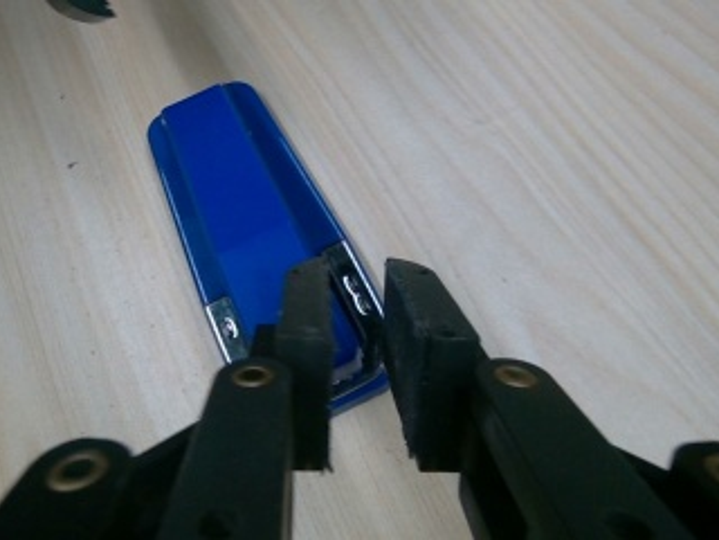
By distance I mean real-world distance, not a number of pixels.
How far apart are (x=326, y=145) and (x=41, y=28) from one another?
15.4cm

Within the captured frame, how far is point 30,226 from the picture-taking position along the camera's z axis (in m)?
0.187

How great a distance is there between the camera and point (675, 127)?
0.199 meters

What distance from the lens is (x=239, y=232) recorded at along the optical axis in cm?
13.5

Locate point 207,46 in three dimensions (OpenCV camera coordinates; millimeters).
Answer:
(-68, -100, 213)

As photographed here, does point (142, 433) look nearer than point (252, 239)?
No

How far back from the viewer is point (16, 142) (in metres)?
0.199

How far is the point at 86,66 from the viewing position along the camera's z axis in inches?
8.28

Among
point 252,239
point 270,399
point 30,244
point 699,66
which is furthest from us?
point 699,66

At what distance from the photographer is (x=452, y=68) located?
208mm

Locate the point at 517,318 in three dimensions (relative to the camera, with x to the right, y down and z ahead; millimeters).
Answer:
(54, 17, 176)

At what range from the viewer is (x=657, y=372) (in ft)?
0.559

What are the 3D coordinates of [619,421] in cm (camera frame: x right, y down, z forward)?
(8.3, 4.9, 16.6)

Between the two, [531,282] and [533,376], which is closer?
[533,376]

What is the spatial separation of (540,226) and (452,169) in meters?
0.038

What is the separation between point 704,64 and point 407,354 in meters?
0.202

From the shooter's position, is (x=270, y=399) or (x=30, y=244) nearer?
(x=270, y=399)

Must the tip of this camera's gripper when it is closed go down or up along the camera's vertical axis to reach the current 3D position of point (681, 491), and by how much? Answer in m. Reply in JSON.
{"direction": "down", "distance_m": 0.019}

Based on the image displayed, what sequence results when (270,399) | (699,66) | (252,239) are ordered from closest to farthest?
1. (270,399)
2. (252,239)
3. (699,66)

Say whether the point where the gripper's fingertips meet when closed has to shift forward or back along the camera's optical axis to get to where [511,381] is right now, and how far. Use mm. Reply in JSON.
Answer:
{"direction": "back", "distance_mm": 40}

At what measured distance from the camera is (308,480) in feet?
0.521

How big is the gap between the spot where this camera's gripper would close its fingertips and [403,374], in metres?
0.031

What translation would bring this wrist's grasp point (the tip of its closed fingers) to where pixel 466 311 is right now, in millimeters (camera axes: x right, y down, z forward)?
(39, 8, 63)

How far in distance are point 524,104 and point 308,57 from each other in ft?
0.302

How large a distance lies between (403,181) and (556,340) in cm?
7.9

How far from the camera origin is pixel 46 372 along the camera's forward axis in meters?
0.169

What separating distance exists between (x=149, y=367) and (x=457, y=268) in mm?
117
